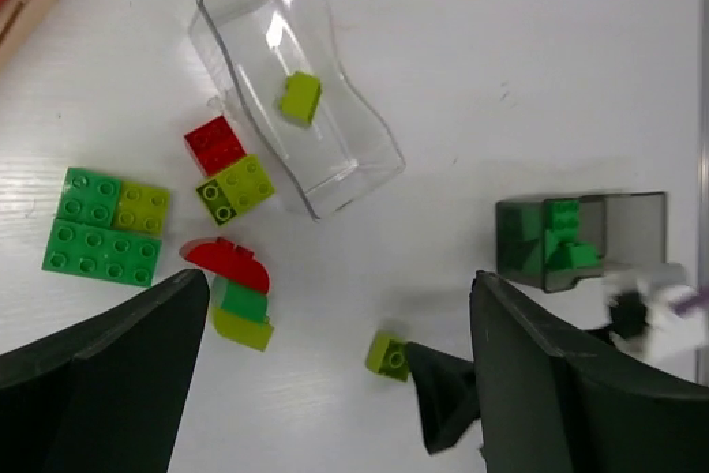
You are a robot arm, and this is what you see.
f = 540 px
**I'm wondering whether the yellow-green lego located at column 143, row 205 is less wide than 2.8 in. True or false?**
True.

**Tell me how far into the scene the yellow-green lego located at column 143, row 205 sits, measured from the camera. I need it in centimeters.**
35.2 cm.

